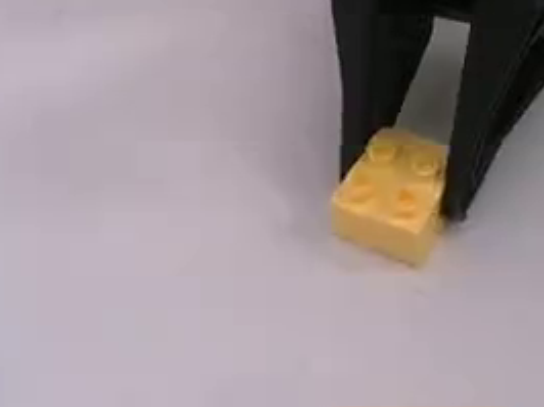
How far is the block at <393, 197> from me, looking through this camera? 0.260 m
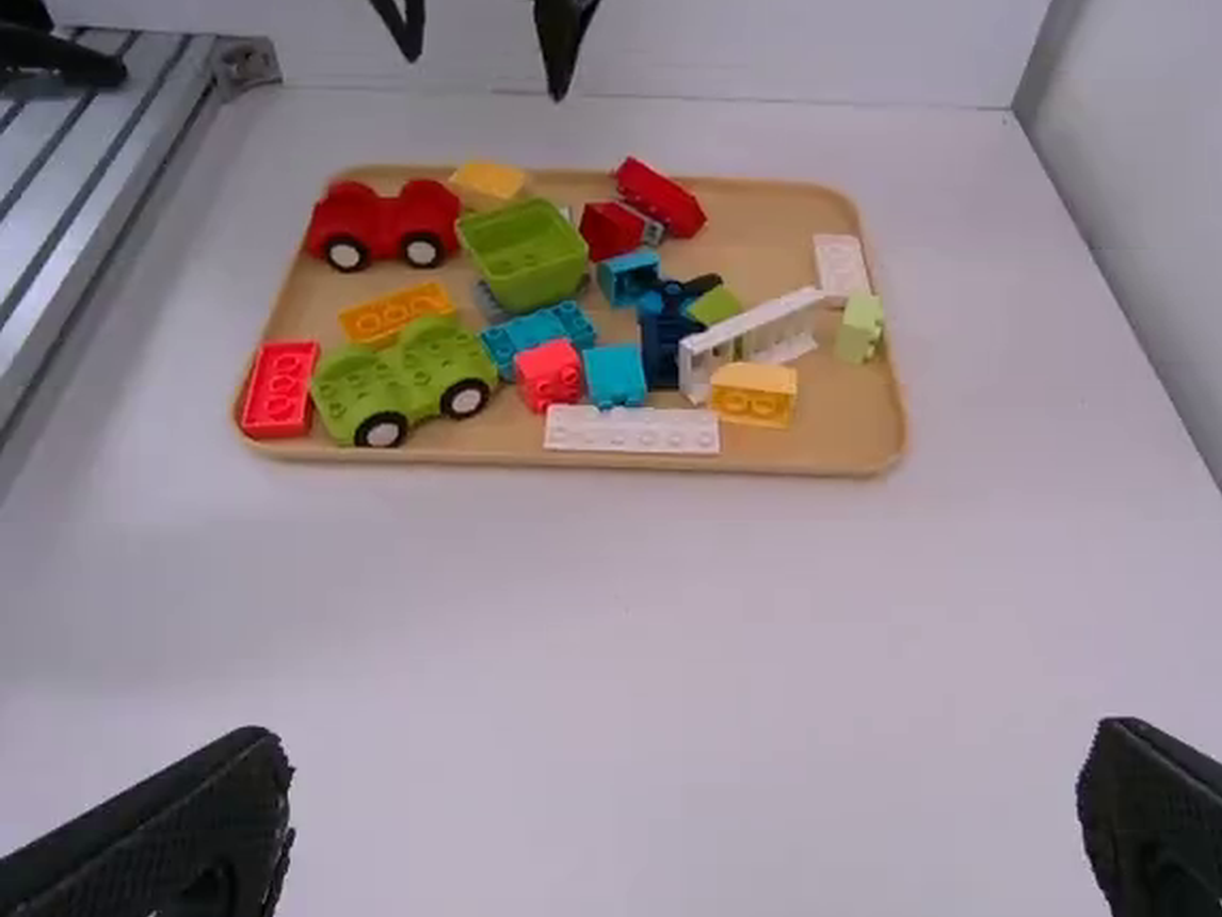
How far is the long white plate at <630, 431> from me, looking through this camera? 0.463 m
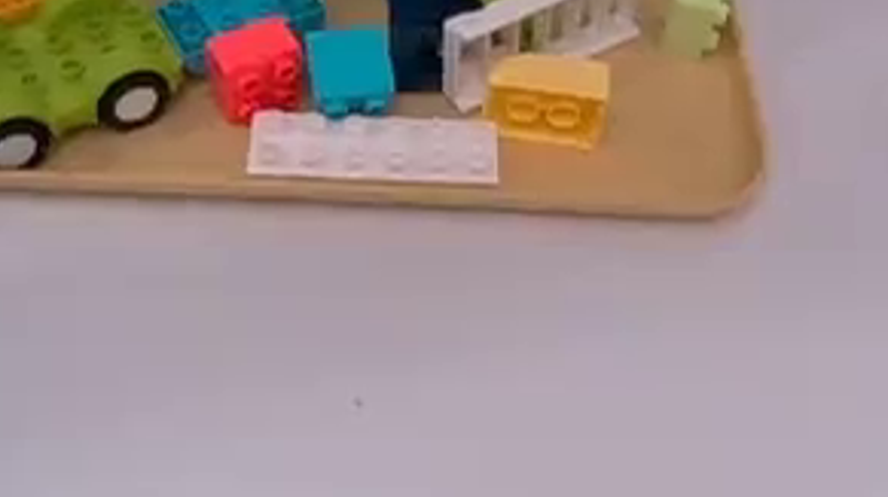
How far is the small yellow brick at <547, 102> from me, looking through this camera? 0.475 m
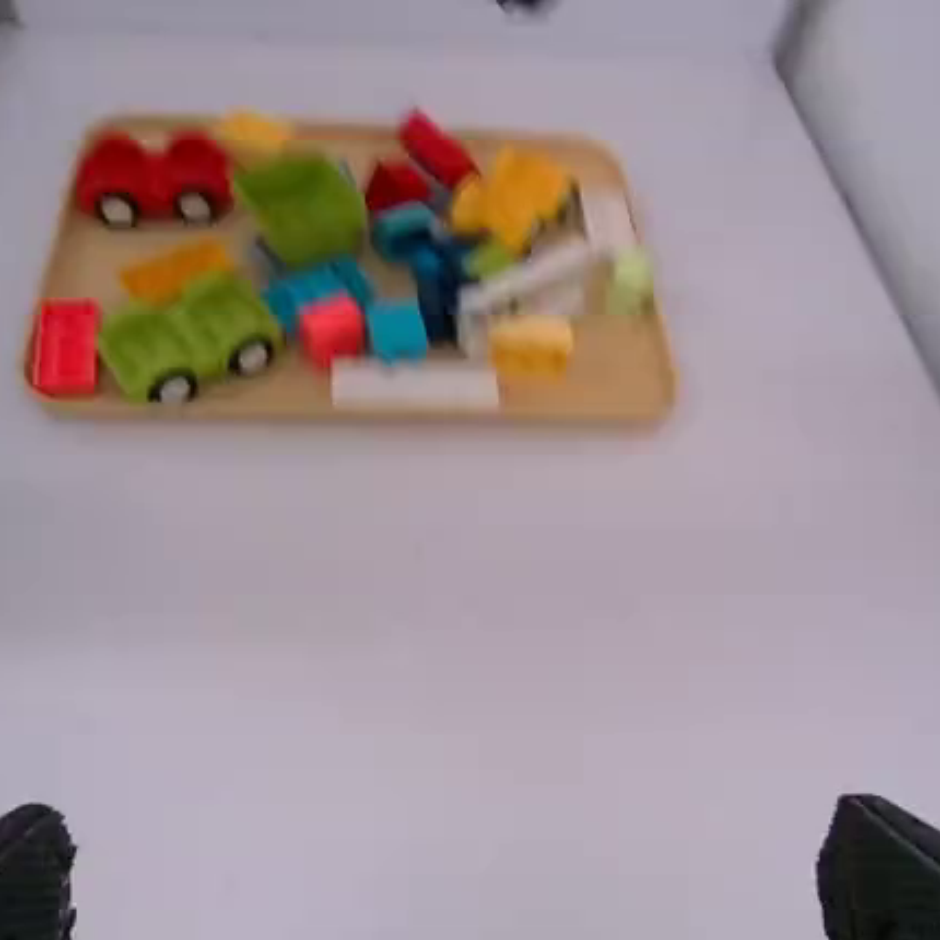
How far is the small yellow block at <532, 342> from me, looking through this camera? 0.492 m
